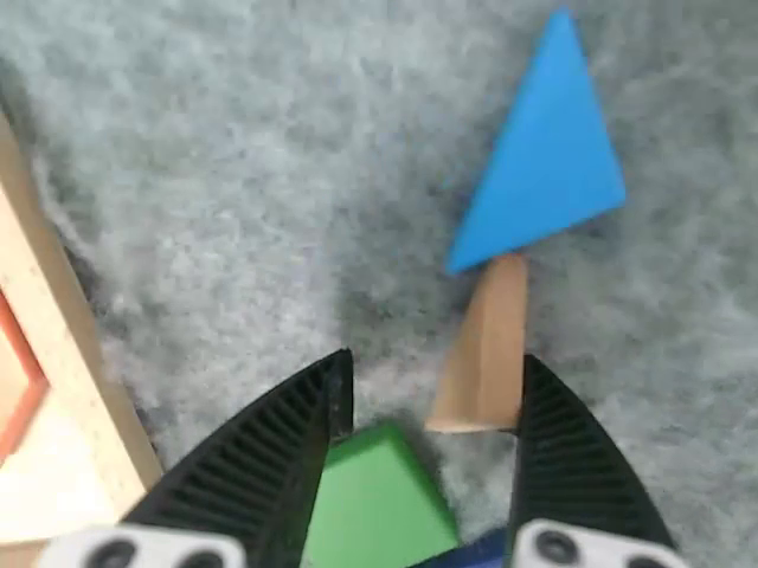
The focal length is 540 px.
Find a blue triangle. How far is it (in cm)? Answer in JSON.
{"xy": [553, 172], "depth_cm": 9.3}
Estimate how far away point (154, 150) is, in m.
0.103
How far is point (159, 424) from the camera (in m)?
0.130
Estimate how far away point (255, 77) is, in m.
0.098
